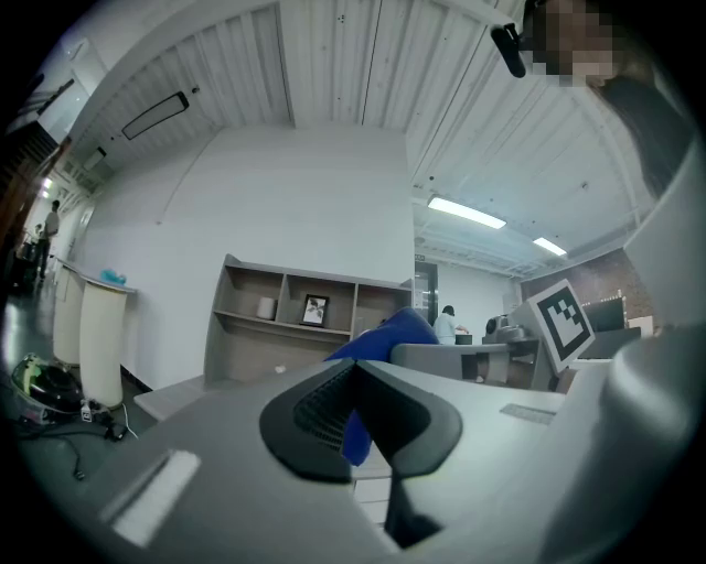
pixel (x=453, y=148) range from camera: 137.4 cm
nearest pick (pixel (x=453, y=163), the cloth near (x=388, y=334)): the cloth near (x=388, y=334)
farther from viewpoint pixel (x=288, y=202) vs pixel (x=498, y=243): pixel (x=498, y=243)
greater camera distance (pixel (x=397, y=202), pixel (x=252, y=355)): pixel (x=397, y=202)
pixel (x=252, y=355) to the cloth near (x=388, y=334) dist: 82.0 cm
